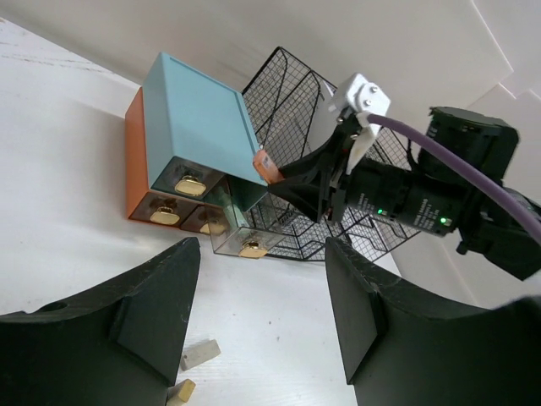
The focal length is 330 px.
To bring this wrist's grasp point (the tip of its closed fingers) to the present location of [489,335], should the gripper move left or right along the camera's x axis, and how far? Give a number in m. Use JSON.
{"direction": "right", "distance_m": 0.033}

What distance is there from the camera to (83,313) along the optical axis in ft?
0.216

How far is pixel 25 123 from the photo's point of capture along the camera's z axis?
0.457 metres

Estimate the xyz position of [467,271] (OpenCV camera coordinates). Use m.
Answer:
(0.508, 0.168, 0.857)

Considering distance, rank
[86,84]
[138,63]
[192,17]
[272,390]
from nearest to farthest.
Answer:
[272,390], [86,84], [192,17], [138,63]

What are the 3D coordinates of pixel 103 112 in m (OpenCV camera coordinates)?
(-0.293, -0.164, 0.567)

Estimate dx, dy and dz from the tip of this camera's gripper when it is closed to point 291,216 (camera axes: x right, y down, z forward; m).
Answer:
(0.043, 0.002, 0.515)

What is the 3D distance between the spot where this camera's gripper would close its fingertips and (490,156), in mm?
245

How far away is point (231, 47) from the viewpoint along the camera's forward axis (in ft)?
2.249

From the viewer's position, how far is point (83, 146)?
0.497 metres

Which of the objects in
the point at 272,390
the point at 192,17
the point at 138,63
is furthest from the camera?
the point at 138,63

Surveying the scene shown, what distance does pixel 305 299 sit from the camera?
630 millimetres

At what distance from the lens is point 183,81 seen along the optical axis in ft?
1.673

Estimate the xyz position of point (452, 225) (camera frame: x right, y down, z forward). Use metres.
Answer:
(0.172, 0.017, 0.314)

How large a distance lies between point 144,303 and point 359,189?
0.279 m

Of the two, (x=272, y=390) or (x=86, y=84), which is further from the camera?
(x=86, y=84)

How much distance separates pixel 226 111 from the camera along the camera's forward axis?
54.8 cm

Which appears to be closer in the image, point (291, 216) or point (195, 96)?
point (195, 96)

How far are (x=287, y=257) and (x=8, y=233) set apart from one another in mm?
449

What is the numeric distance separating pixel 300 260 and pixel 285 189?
32.7 cm

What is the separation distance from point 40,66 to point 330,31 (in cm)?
54.9

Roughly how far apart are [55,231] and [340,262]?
1.326 feet

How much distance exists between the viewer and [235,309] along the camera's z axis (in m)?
0.507

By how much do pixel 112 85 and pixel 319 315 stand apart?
1.921 feet

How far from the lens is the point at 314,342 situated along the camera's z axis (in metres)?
0.577

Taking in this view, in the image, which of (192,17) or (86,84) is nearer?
(86,84)

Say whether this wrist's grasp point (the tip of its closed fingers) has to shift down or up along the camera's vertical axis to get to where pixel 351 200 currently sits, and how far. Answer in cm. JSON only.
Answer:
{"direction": "up", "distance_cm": 2.3}
